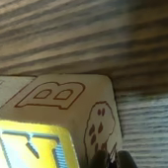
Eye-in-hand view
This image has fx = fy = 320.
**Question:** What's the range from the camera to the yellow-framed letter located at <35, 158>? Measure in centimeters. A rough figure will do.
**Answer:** approximately 10 cm

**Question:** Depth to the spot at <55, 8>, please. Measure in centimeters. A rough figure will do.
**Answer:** approximately 10 cm

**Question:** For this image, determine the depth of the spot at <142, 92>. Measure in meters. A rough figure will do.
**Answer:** approximately 0.11 m

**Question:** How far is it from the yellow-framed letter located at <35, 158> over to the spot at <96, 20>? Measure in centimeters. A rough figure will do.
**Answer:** approximately 5 cm

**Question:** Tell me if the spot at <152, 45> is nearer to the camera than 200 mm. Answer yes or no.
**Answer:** yes

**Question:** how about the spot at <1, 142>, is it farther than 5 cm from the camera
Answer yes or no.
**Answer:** yes

